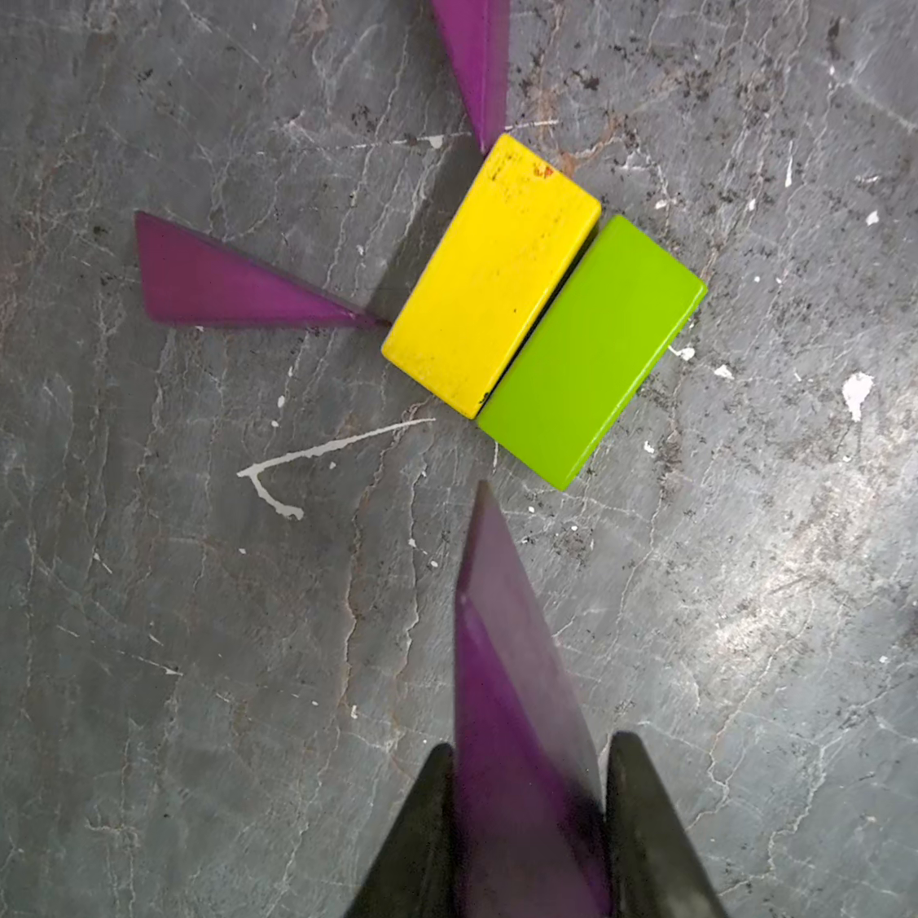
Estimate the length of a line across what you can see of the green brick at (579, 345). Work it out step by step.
Physical span: about 2.9 cm
Endpoints: (541, 319), (638, 387)
Span in pixels = sqrt((638 - 541)^2 + (387 - 319)^2) = 118 px
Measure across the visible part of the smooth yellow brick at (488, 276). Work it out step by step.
Physical span: about 2.9 cm
Endpoints: (438, 245), (541, 309)
Span in pixels = sqrt((541 - 438)^2 + (309 - 245)^2) = 121 px
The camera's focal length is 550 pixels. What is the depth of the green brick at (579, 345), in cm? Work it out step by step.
Distance = focal length * physical span / span in pixels = 550 * 2.9 / 118 = 13.5 cm
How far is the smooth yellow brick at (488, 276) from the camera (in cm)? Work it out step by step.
Distance = focal length * physical span / span in pixels = 550 * 2.9 / 121 = 13.2 cm
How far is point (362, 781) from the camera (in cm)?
19.4
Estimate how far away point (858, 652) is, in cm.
16.9
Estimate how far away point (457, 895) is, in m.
0.078
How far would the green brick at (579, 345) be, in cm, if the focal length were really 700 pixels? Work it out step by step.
Distance = focal length * physical span / span in pixels = 700 * 2.9 / 118 = 17.2 cm
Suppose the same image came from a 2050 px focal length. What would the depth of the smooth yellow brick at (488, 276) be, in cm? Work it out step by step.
Distance = focal length * physical span / span in pixels = 2050 * 2.9 / 121 = 49.1 cm
